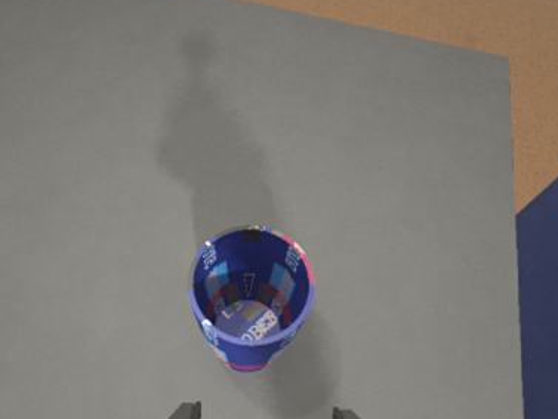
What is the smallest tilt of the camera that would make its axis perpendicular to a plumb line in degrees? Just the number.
57

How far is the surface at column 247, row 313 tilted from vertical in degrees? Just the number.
90

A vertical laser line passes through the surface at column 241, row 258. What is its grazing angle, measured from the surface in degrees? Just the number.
3

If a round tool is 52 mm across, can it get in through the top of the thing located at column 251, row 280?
yes

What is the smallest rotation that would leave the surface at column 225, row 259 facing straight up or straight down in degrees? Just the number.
88

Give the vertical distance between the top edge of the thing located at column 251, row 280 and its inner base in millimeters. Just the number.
139

